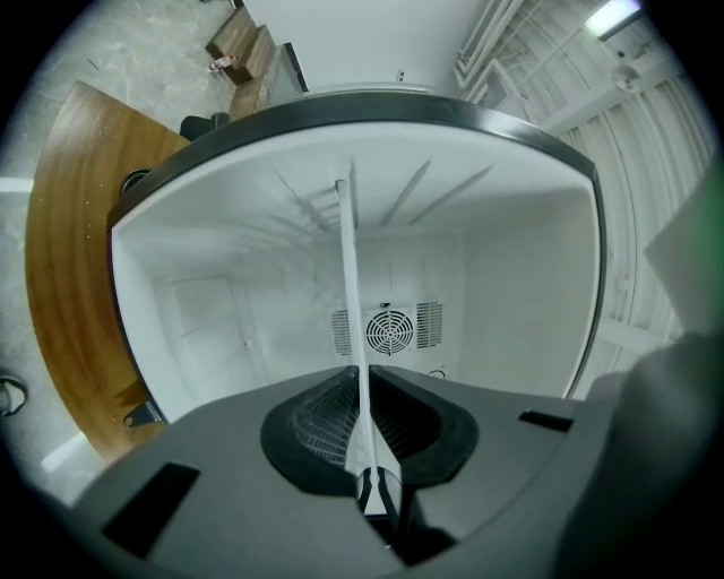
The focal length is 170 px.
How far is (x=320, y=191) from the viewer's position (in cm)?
11.2

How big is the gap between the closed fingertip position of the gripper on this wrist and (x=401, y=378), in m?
0.030

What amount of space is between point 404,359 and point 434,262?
6.99 inches

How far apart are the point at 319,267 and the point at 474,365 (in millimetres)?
313

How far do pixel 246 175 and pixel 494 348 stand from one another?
0.319 m

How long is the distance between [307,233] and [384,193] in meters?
0.124

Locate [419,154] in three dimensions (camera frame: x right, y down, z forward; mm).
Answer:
(27, -63, 67)

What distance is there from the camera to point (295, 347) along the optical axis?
0.291 meters

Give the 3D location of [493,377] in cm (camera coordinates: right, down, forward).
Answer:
(19.6, 13.5, 20.2)

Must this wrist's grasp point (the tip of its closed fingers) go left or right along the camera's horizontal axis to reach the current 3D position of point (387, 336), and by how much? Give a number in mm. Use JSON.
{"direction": "right", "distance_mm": 34}

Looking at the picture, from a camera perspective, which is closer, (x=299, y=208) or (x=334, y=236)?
(x=299, y=208)

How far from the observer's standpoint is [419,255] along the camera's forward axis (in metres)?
0.262

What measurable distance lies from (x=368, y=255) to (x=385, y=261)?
29 millimetres

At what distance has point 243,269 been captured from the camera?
10.28 inches

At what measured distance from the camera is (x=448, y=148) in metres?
0.060

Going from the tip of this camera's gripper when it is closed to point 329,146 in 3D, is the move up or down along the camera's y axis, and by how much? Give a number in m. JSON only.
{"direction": "up", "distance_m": 0.112}

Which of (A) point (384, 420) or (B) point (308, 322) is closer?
(A) point (384, 420)

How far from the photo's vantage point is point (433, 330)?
0.284 metres

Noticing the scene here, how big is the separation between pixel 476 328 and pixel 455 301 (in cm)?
5.8

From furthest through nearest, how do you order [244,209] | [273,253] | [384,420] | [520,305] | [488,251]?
[273,253] → [488,251] → [520,305] → [244,209] → [384,420]

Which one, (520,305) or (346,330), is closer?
(520,305)

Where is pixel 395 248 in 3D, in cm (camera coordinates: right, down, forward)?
(5.1, -6.1, 26.0)

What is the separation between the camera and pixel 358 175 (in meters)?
0.101

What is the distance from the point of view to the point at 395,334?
0.926 ft

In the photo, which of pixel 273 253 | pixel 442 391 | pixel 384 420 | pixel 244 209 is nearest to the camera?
pixel 442 391

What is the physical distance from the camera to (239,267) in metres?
0.255

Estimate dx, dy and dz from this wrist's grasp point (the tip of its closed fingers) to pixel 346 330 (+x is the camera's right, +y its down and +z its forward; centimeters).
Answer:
(-3.5, 2.1, 17.5)
